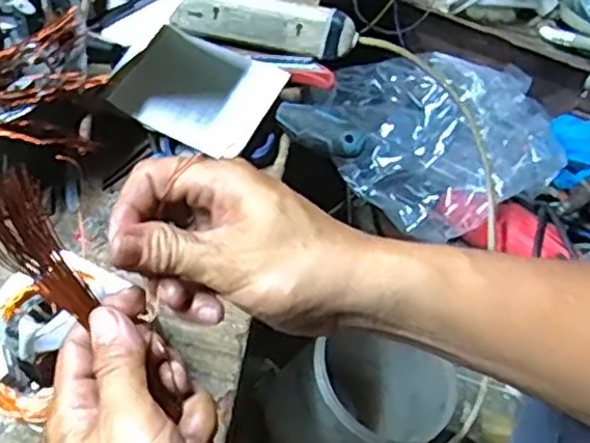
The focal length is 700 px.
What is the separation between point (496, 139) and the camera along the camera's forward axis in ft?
2.578

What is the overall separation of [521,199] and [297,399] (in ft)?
1.107

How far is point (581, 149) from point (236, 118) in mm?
460

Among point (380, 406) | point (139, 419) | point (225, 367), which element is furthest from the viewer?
point (380, 406)

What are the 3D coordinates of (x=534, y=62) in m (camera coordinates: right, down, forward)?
(0.274, -0.184, 0.836)

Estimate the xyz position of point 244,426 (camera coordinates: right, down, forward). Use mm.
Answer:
(-59, 232, 820)

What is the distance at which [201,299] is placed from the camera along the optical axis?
361 millimetres

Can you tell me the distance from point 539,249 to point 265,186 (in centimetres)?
49.4

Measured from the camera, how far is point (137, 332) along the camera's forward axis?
0.340 m

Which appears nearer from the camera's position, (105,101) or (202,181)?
(202,181)

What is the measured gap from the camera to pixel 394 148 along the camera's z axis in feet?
2.447

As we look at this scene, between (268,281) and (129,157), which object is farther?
(129,157)

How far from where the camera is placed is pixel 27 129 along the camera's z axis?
1.572 feet

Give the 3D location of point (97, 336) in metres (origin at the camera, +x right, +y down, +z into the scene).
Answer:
(-0.095, 0.055, 0.335)

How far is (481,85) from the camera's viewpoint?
2.588 feet

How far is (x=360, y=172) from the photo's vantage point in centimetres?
73.8

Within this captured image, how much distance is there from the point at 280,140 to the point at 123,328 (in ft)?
1.084

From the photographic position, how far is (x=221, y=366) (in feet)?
1.759

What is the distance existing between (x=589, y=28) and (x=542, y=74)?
0.077 meters

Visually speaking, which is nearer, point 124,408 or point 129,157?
point 124,408

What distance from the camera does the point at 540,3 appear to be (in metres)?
0.866

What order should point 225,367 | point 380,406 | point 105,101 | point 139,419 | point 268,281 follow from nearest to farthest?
point 139,419
point 268,281
point 225,367
point 105,101
point 380,406
